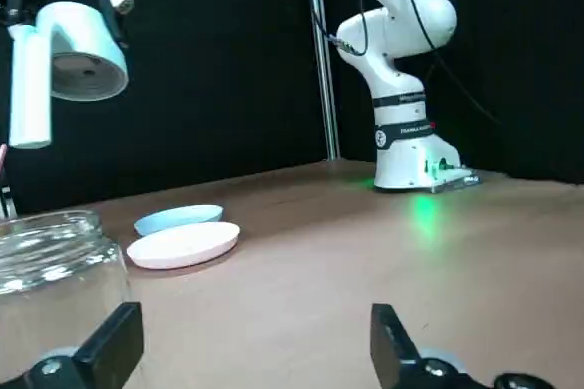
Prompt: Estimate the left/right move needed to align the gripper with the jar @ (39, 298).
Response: 0.092 meters to the left

